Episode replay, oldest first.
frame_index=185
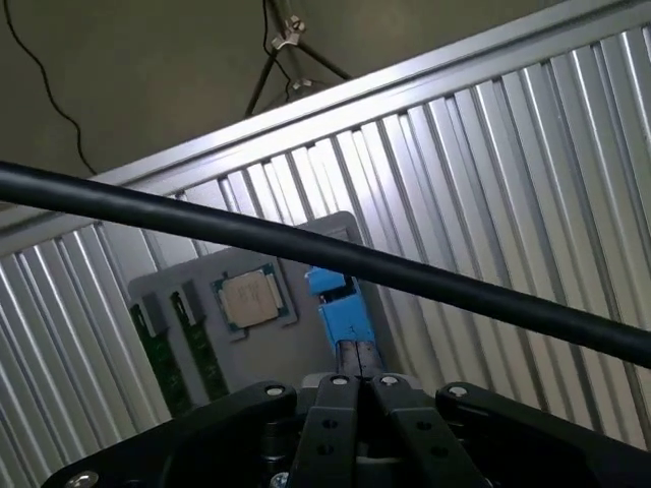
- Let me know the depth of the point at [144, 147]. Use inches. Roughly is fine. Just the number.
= 47
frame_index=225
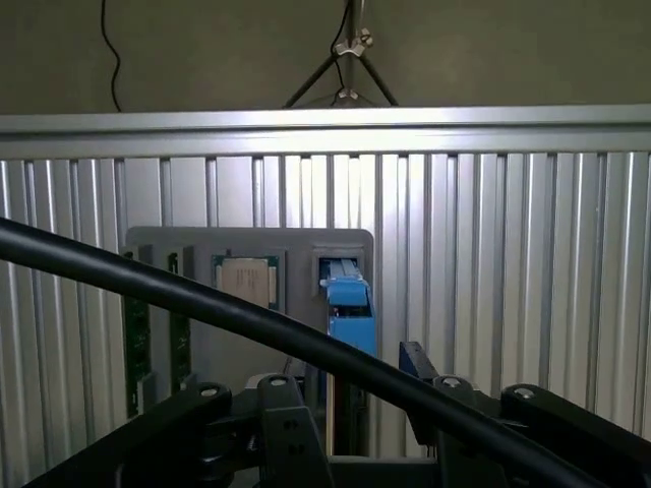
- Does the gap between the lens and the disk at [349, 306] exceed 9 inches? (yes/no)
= no
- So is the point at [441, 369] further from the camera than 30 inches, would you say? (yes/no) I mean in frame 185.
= no
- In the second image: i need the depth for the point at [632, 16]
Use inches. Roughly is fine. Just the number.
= 45
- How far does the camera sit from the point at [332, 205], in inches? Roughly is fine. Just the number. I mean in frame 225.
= 13
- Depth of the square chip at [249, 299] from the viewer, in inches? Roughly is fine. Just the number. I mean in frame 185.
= 13
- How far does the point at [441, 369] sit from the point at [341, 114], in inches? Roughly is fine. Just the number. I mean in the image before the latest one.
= 9
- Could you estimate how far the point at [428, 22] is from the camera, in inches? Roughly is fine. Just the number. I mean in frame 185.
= 45
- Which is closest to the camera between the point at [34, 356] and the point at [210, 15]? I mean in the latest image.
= point at [34, 356]
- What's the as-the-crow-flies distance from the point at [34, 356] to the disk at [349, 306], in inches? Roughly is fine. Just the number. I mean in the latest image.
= 13
